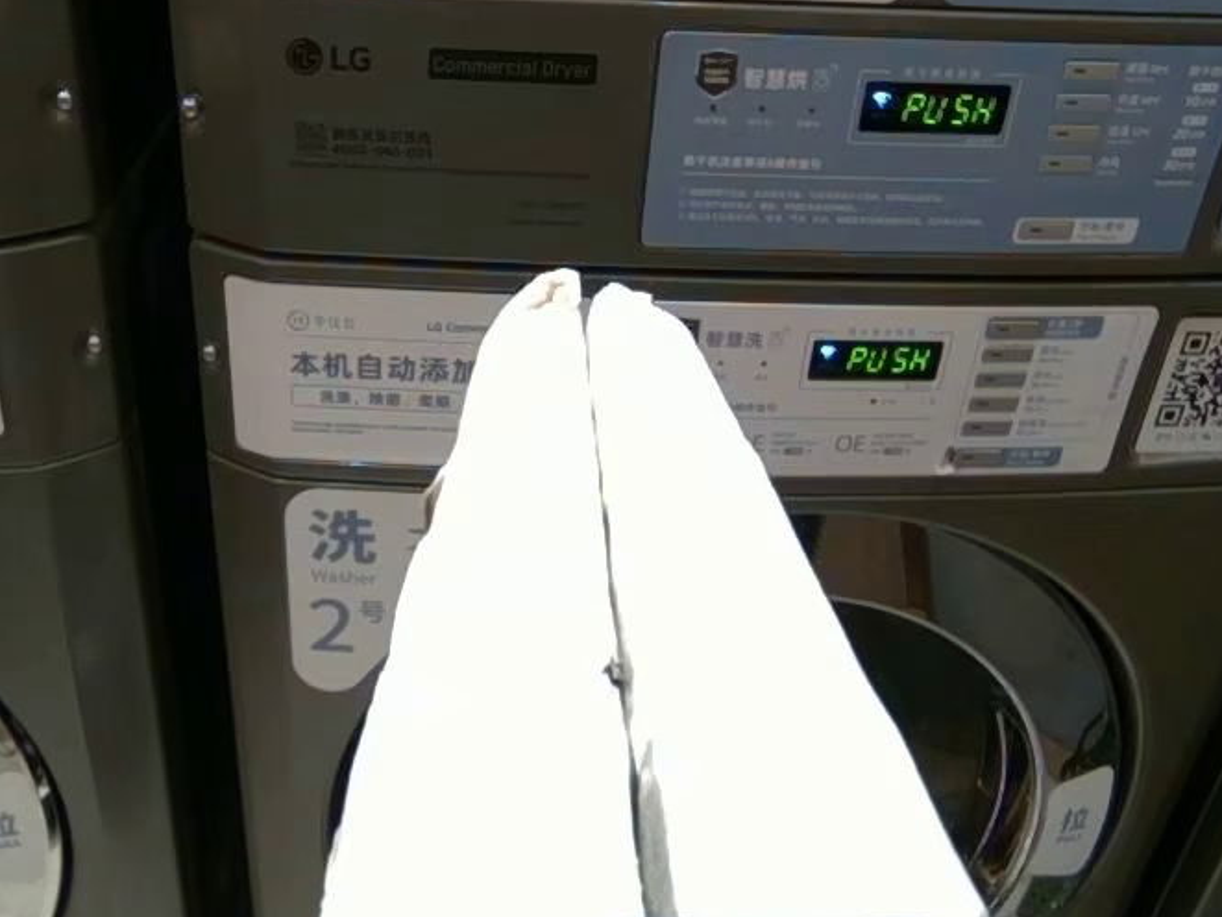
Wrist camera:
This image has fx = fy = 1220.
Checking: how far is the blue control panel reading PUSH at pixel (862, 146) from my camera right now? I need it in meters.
0.572 meters
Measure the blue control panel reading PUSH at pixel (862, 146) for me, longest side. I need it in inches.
11.0 inches
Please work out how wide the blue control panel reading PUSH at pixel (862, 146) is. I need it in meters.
0.102 meters
